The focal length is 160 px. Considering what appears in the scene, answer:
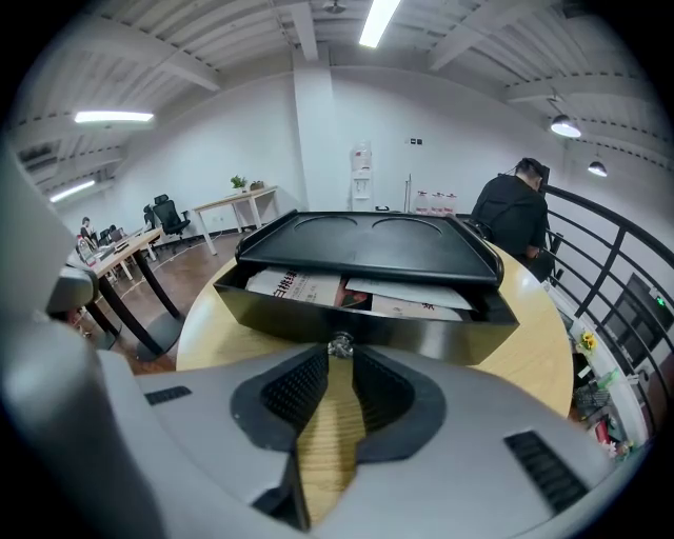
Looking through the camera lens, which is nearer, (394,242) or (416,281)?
(416,281)

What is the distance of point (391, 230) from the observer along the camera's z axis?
159 mm

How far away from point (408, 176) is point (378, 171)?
0.516 metres

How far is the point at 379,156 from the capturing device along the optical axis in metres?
2.196

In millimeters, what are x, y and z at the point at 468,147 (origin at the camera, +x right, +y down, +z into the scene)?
(2280, -2083, 1934)

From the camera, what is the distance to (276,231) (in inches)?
7.37

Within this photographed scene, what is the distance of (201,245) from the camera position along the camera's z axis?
2.495 m

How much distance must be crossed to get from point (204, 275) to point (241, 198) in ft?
3.428

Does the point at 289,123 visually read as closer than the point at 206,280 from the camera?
No

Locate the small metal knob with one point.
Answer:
(339, 345)

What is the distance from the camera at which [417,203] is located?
2.437 meters

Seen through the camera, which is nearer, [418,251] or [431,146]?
[418,251]

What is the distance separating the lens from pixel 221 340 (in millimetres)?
134

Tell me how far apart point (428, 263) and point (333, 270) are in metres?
0.078

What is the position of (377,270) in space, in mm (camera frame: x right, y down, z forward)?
(31, 3, 121)

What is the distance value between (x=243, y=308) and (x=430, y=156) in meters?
3.188

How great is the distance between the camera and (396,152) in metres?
2.146

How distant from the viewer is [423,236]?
148 millimetres
